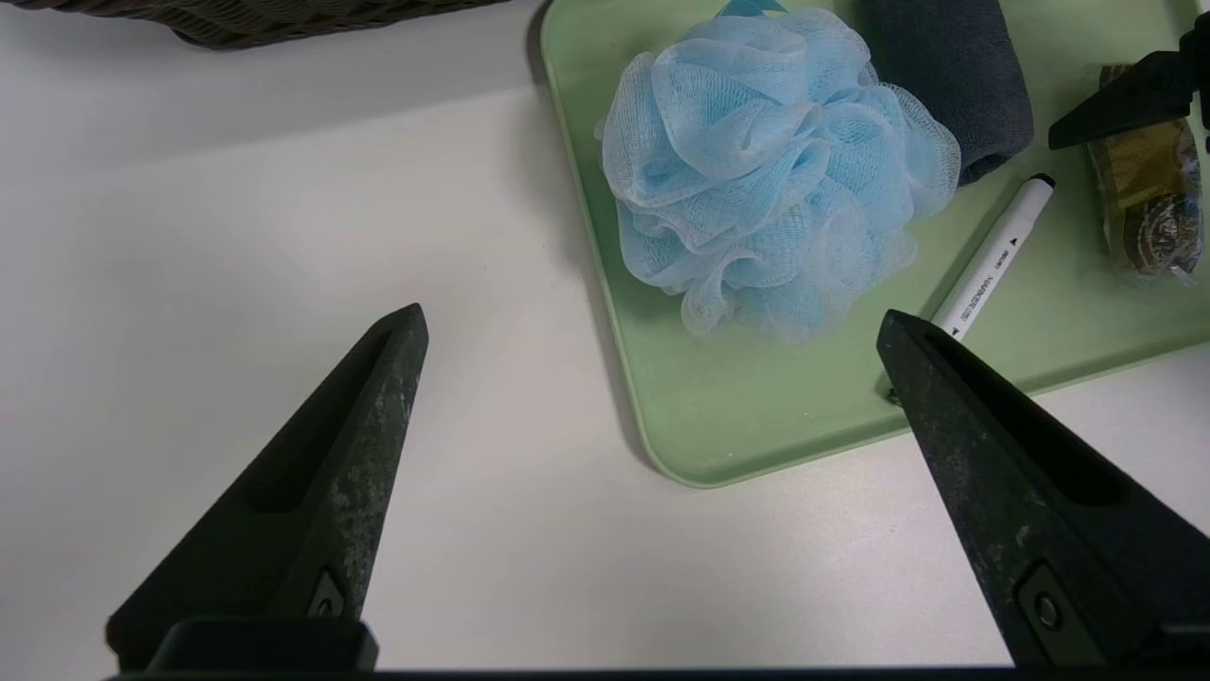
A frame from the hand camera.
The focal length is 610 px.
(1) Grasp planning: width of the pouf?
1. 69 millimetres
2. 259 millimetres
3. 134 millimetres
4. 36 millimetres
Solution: 3
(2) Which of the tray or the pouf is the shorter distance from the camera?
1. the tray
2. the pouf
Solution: 2
